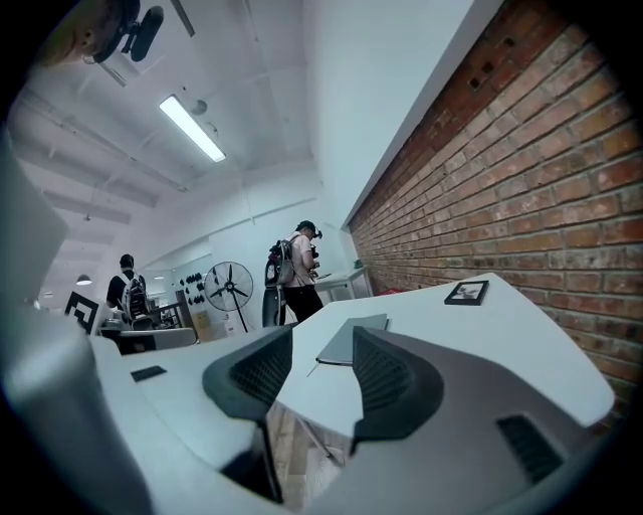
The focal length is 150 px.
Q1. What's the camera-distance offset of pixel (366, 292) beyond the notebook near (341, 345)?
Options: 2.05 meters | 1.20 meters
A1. 2.05 meters

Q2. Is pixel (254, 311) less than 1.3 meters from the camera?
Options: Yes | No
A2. No

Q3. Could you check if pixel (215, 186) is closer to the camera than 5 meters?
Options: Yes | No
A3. Yes

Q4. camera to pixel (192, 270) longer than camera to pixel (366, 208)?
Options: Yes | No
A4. Yes

